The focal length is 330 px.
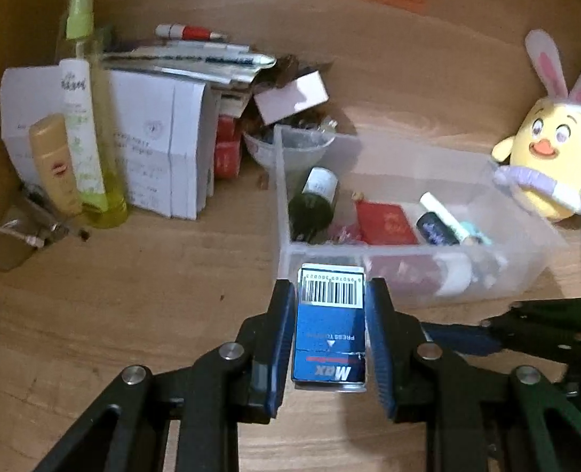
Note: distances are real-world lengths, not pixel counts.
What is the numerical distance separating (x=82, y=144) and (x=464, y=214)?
1.381 feet

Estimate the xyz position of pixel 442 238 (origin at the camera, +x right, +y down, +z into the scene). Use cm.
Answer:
(14.4, 0.4, 28.8)

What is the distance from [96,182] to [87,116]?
6.1 cm

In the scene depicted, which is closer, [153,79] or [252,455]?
[252,455]

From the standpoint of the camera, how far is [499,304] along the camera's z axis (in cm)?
26.3

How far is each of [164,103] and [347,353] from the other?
0.222 metres

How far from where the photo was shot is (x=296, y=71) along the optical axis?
12.43 inches

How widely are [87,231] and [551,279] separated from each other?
501 millimetres

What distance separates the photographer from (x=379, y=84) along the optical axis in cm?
38.0

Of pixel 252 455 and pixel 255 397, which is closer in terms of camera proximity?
pixel 255 397

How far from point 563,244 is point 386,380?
268 mm

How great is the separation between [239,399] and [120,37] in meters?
0.423

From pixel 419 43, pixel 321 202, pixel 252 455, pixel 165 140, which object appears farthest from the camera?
pixel 419 43

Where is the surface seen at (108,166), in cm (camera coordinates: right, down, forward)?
(-16.4, -5.7, 25.4)

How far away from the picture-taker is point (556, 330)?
0.134 meters

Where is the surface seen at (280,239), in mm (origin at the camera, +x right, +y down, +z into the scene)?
(-6, 2, 191)

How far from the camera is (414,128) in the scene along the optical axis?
42.3 centimetres

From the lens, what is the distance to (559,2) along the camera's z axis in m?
0.261

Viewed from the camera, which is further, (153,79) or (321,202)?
(321,202)

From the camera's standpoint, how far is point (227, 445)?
56 millimetres

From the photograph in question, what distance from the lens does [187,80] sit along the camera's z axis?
224mm

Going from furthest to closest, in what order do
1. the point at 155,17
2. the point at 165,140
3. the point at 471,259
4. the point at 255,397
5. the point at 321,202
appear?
the point at 155,17 → the point at 321,202 → the point at 165,140 → the point at 471,259 → the point at 255,397

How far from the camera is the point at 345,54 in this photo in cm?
35.3
